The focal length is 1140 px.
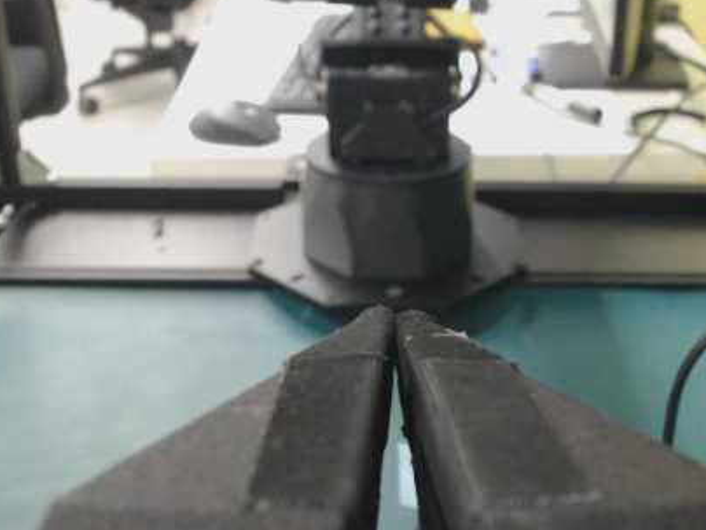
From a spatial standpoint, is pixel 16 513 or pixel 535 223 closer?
pixel 16 513

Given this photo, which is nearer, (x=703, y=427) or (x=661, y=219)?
(x=703, y=427)

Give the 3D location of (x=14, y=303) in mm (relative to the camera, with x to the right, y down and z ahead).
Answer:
(-223, 26, 758)

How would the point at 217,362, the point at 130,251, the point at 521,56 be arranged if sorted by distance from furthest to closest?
the point at 521,56 > the point at 130,251 > the point at 217,362

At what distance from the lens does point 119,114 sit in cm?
338.5

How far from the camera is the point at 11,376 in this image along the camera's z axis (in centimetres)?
67.8

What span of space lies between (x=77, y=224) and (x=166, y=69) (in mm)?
2745

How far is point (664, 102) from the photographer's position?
1257 mm

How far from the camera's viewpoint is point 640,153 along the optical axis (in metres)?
1.109

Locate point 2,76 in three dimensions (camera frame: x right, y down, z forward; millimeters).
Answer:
(-263, -141, 874)

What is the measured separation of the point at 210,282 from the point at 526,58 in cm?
73.7

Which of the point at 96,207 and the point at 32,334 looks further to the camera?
the point at 96,207

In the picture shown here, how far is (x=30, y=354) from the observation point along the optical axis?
701 millimetres

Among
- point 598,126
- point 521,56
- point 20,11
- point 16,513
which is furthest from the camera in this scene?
point 20,11

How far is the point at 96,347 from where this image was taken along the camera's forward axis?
70.9cm

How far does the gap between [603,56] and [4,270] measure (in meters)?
0.786

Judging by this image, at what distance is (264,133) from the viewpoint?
1108 mm

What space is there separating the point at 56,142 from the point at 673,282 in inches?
104.21

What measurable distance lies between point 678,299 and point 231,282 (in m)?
0.303

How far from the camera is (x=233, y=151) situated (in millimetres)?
1093

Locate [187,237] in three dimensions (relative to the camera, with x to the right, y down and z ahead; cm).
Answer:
(-12.3, -2.1, 85.6)

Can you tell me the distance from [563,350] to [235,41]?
85.2cm

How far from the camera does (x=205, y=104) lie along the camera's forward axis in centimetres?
120.9
